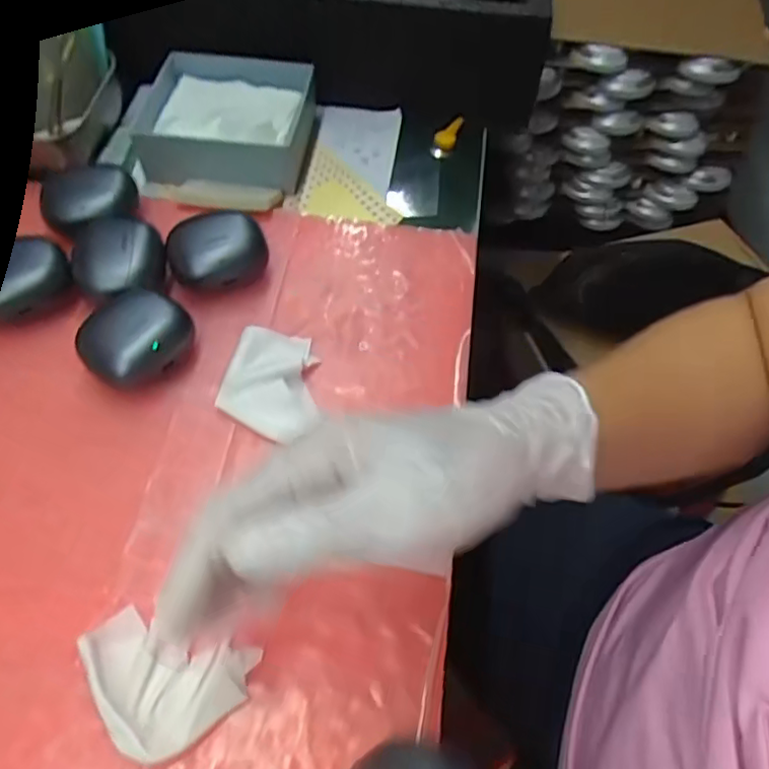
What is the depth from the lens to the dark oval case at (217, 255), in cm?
37.9
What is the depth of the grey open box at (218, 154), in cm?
46.5
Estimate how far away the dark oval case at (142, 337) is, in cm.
34.1
